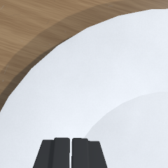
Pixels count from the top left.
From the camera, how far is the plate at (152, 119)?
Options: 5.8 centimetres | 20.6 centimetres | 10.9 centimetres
20.6 centimetres
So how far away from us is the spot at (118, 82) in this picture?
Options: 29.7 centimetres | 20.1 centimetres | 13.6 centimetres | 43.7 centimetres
20.1 centimetres
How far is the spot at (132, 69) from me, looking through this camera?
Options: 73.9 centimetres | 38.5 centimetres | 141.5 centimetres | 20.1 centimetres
20.1 centimetres
